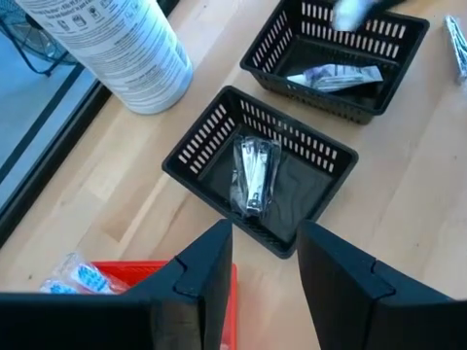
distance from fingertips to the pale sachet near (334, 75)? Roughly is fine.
28 cm.
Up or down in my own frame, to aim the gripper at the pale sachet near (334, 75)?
Up.
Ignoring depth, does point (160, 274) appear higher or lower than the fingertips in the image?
Lower.
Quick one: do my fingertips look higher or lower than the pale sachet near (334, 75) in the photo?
Lower.
